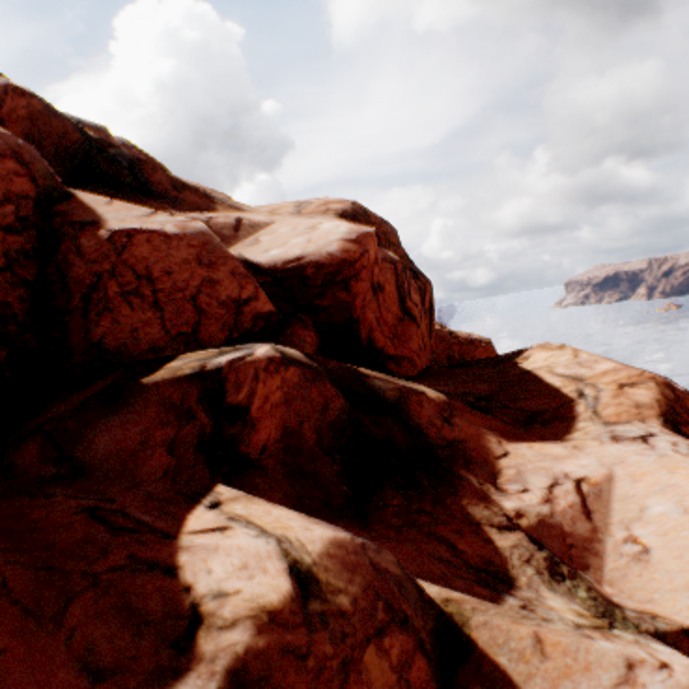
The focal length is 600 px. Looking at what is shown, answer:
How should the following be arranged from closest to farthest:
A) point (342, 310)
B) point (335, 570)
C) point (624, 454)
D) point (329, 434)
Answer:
1. point (335, 570)
2. point (329, 434)
3. point (624, 454)
4. point (342, 310)

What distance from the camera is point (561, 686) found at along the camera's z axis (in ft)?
26.1

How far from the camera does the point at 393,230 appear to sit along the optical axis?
3079 centimetres

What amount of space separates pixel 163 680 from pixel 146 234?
12.3 metres

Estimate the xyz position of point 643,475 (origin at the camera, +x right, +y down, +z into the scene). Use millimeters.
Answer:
(7538, 3293, 14150)

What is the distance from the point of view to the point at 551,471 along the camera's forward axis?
47.7 feet

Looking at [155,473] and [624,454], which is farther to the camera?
[624,454]

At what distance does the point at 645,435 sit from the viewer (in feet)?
52.2

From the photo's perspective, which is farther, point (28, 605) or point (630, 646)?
point (630, 646)

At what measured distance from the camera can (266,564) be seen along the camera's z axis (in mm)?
7959

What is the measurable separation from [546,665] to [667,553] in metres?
5.54

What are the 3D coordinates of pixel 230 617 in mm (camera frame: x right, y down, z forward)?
(-1348, 3281, 7025)

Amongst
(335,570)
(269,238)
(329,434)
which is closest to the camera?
(335,570)

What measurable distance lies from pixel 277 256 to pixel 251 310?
3659 mm

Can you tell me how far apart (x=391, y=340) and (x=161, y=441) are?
11.6 metres

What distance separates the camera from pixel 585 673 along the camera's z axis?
807 cm

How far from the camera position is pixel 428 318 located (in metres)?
28.0

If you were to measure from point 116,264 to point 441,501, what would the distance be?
9.87 meters

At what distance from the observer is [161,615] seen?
6.97m

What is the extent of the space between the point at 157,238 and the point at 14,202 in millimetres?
3653

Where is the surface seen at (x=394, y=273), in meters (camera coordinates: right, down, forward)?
(2.11, -2.76, 24.25)

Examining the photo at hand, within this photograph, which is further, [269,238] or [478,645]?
[269,238]

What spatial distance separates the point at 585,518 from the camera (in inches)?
517
